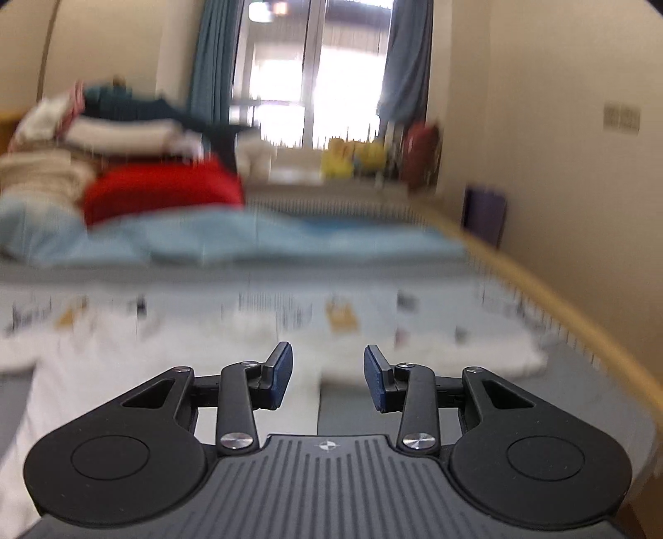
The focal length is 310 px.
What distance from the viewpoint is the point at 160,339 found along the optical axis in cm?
51.3

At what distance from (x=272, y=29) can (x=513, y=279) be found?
7.704 feet

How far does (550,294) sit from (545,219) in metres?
0.544

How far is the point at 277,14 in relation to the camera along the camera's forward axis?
172.0 cm

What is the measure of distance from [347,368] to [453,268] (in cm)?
62.0

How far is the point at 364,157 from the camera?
4.943 ft

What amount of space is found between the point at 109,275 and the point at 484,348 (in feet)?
3.184

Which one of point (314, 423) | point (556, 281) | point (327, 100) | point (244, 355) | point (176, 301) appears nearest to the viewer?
point (314, 423)

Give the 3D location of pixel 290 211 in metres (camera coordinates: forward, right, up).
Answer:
(1.468, -0.187, 0.325)

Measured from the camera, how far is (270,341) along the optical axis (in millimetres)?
542

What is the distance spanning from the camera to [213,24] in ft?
4.703

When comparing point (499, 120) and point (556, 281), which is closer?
point (556, 281)

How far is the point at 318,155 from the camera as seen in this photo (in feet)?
6.999

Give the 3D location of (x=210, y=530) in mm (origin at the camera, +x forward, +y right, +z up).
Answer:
(33, -18, -38)

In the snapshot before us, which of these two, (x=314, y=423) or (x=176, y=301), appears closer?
(x=314, y=423)

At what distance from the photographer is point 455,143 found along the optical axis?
4.658 feet

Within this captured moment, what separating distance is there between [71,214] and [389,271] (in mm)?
1110

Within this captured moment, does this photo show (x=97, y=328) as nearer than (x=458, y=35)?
Yes

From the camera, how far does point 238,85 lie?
1918 mm

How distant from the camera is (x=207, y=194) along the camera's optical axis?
2.930 ft

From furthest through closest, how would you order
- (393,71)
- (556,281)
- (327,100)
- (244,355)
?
(327,100) > (393,71) > (556,281) > (244,355)

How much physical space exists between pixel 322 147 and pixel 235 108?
724 mm

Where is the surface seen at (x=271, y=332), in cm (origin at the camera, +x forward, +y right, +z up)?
(57.0, -10.7, -10.1)
